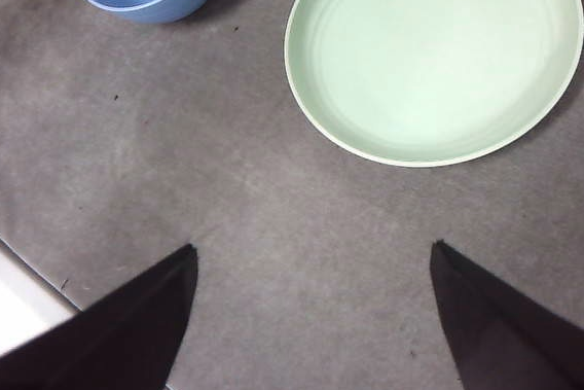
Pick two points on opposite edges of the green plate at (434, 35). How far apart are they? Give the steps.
True span ≈ 19.8 cm
Opposite edges: (286, 62), (582, 13)
Apparent span = √((582 − 286)² + (62 − 13)²) = 300 px
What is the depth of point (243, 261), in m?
0.33
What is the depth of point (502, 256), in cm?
28.6
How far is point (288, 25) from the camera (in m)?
0.35
